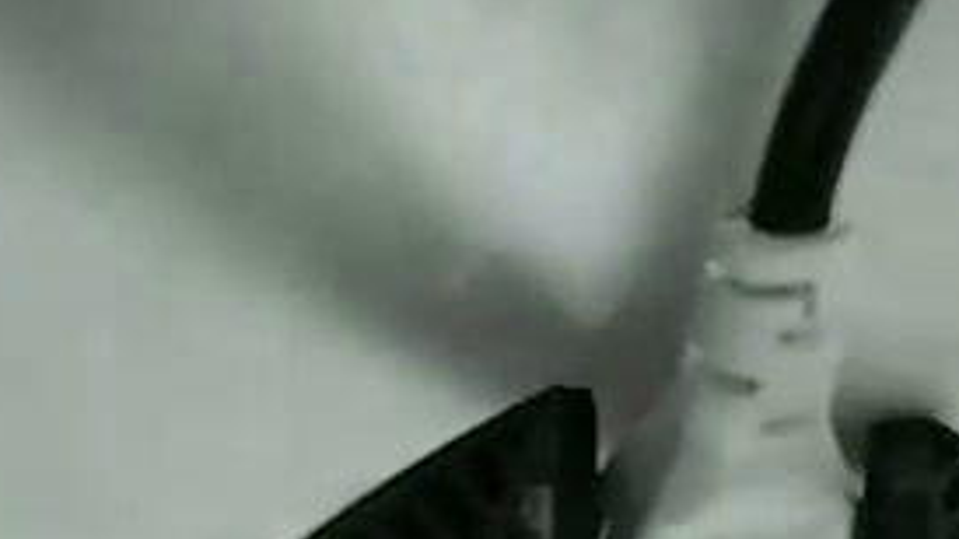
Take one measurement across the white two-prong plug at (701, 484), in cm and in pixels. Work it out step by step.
Actual span ≈ 1.8 cm
Edge pixels: (614, 484), (855, 484)
Apparent span = 855 - 614 = 241 px
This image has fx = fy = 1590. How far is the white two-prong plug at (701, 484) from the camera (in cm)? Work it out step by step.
Distance = focal length · actual span / apparent span = 1590 · 1.8 / 241 = 11.9 cm
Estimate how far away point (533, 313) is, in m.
0.119
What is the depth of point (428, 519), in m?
0.111
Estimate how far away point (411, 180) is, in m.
0.113
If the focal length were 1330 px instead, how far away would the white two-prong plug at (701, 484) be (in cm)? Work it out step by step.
Distance = focal length · actual span / apparent span = 1330 · 1.8 / 241 = 9.9 cm
